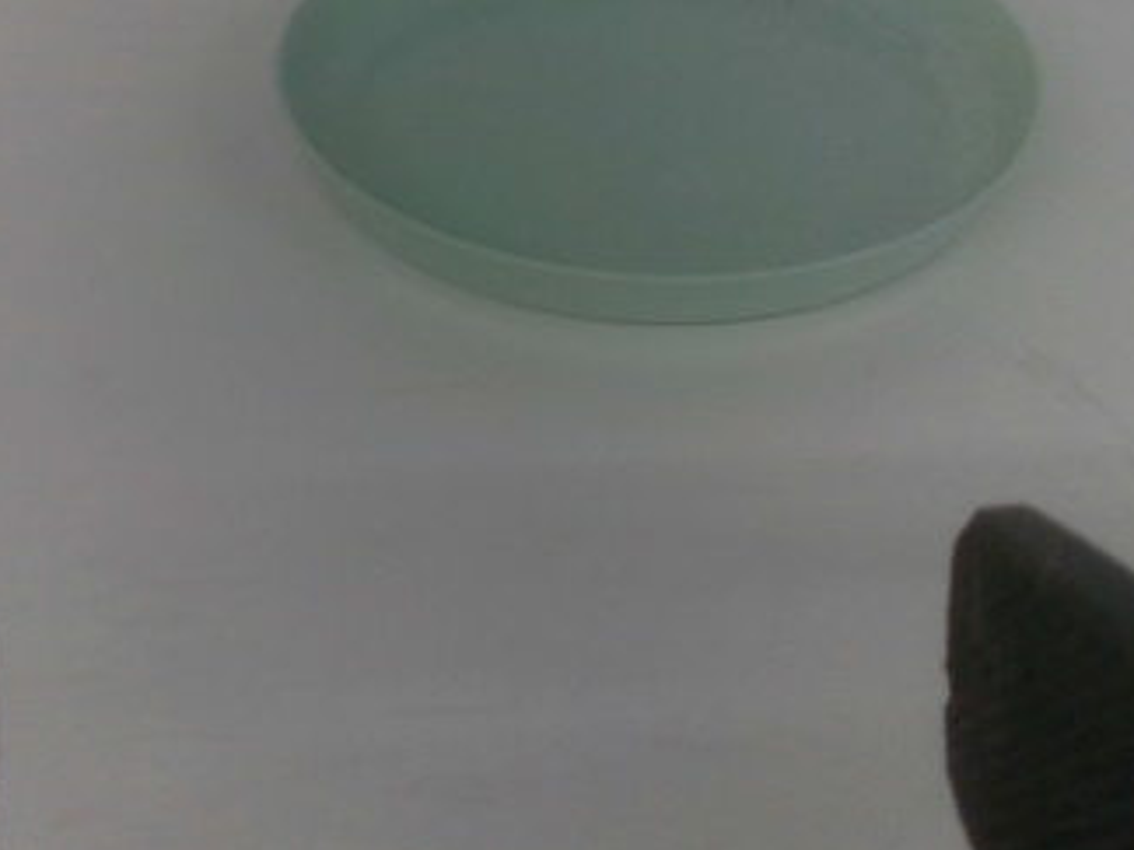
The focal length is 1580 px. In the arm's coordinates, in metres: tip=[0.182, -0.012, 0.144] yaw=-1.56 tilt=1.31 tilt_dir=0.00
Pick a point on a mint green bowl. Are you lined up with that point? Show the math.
Mint green bowl: pixel (659, 96)
Going straight down, the gripper lands: below the picture
Offset right in the picture ~ 0.060 m
Offset up in the picture ~ 0.276 m
Picture right, in the arm's axes = (cos(yaw), sin(yaw)) = (cos(-1.56), sin(-1.56)) = (0.011, -1.000)
Picture up, in the arm's axes = (-sin(yaw), cos(yaw)) = (1.000, 0.011)
Move = offset right * picture right + offset up * picture up = 0.060 * (0.011, -1.000) + 0.276 * (1.000, 0.011) = (0.277, -0.057) m
Goal = tip + move = (0.182, -0.012) + (0.277, -0.057) = (0.459, -0.069) m
Length of the move = sqrt(0.277**2 + (-0.057)**2) = 0.283 m
Lined up (within 0.02 m)? 0.283 >= 0.02, so no
